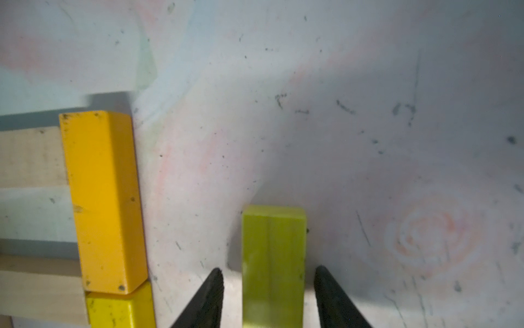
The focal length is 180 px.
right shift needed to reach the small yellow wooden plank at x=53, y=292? no
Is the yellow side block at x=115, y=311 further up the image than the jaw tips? no
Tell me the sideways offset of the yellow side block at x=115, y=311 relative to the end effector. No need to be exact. left: 3 inches
